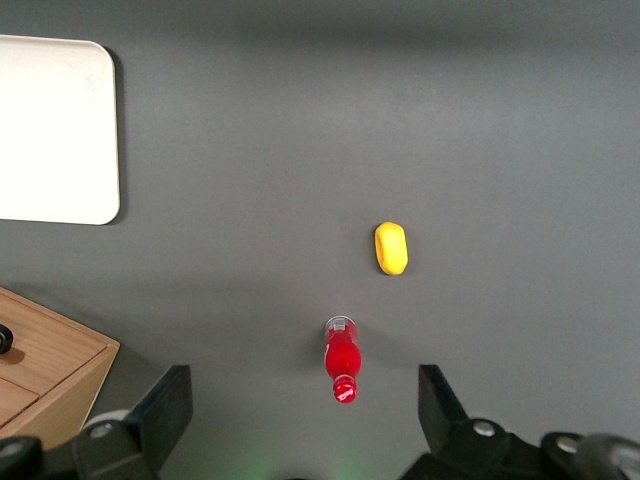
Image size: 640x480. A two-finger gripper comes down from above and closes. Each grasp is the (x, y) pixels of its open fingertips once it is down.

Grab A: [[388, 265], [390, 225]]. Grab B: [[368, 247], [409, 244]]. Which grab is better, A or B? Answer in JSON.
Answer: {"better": "B", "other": "too_narrow"}

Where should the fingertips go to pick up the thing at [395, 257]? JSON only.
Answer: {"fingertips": [[369, 250], [409, 243]]}

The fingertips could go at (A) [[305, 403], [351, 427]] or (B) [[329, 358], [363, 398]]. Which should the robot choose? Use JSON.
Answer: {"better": "B", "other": "misses"}

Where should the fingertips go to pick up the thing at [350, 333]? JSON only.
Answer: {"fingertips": [[318, 371], [364, 395]]}

